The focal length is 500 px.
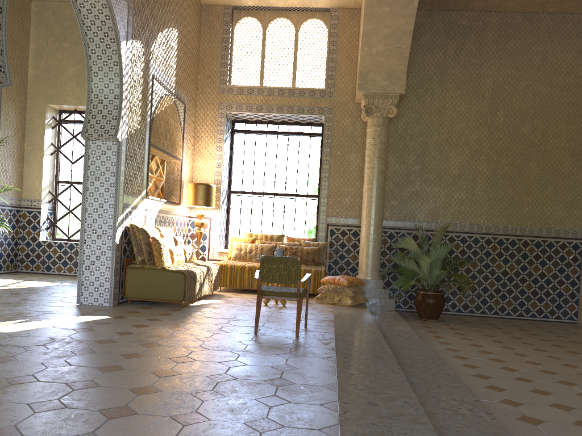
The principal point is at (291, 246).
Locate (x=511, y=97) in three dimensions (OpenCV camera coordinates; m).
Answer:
(6.01, -4.03, 13.69)

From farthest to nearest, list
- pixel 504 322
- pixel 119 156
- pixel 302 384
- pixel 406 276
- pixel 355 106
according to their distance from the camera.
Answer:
pixel 355 106
pixel 504 322
pixel 406 276
pixel 119 156
pixel 302 384

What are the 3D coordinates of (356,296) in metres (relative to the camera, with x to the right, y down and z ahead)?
(1.53, 1.19, 11.86)

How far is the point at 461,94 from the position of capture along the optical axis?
1379 centimetres

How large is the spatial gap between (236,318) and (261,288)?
117cm

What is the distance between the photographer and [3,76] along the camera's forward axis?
6.05 meters

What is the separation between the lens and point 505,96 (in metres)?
13.7

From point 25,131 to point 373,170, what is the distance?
10168mm

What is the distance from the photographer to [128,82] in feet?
31.6

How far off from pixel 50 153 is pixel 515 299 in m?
14.1

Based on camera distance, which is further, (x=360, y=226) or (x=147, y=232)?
(x=360, y=226)

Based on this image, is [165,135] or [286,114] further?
[286,114]

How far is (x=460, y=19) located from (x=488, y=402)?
447 inches

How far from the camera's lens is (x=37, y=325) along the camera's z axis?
7395 mm

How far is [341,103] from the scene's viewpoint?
14.0 m

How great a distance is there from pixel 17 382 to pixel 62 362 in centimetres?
79

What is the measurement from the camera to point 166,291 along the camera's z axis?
32.0ft

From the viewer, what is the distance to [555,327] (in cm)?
1275

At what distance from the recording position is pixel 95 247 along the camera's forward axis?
31.1 ft

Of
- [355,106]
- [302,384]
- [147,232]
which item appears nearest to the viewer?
[302,384]

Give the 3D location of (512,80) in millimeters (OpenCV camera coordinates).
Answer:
(6035, -4497, 13684)

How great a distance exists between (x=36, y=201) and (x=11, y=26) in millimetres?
4839

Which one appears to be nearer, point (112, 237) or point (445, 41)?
point (112, 237)
